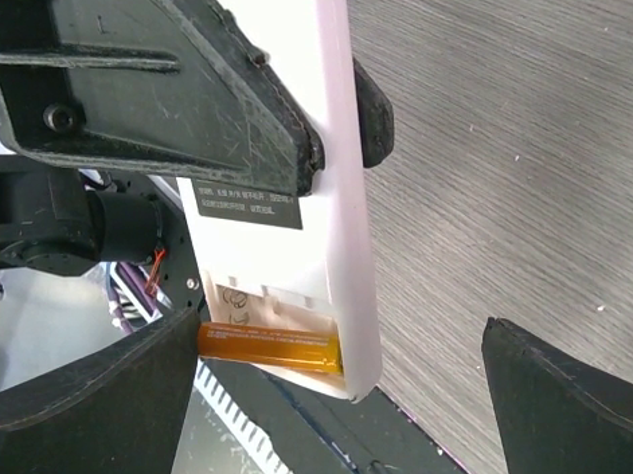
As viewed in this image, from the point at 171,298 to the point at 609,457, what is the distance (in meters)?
0.44

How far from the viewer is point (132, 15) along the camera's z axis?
0.356ft

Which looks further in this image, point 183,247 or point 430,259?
point 183,247

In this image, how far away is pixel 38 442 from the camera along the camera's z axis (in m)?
0.07

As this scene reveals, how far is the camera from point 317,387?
0.443 ft

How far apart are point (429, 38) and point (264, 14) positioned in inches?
10.21

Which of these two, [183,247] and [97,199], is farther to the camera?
[183,247]

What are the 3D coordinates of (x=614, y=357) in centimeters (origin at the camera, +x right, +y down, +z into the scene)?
(15.3, 6.2, 25.7)

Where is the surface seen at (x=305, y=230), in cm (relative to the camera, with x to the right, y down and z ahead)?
(-0.2, -0.1, 11.7)

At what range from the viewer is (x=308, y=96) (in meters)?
0.10

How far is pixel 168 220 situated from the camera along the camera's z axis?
18.86 inches

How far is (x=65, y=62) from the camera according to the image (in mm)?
119

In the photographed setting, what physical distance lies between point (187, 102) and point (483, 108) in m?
0.24

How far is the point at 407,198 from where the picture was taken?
33.9 centimetres

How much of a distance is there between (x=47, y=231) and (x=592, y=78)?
1.198ft

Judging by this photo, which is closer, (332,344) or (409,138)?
(332,344)

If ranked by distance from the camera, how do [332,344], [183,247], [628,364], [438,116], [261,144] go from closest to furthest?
[261,144], [332,344], [628,364], [438,116], [183,247]

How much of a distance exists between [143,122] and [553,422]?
0.11m

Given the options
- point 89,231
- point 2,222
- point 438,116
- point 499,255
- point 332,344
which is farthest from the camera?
point 89,231

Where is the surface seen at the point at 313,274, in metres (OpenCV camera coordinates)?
(0.000, 0.009, 0.121)

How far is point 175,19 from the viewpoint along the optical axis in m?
0.10

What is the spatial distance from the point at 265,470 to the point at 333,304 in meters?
0.34

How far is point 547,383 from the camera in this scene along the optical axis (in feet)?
0.32
